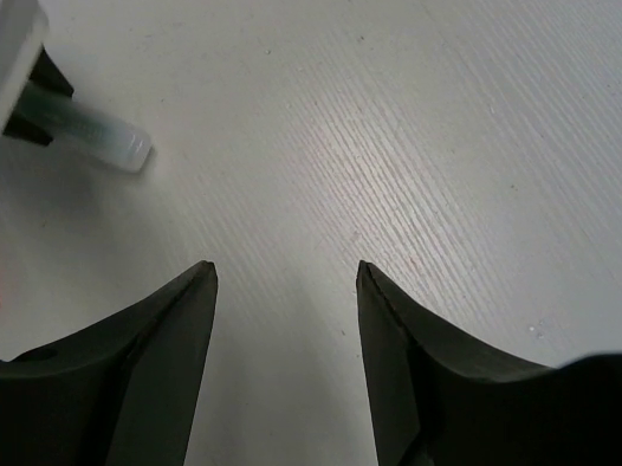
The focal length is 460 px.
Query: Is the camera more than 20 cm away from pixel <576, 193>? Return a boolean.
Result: True
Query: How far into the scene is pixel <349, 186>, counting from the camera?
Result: About 25.1 cm from the camera.
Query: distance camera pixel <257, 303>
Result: I'd say 24.5 cm.
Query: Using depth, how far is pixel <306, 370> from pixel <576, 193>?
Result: About 17.1 cm.
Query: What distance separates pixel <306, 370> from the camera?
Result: Somewhere near 24.1 cm.
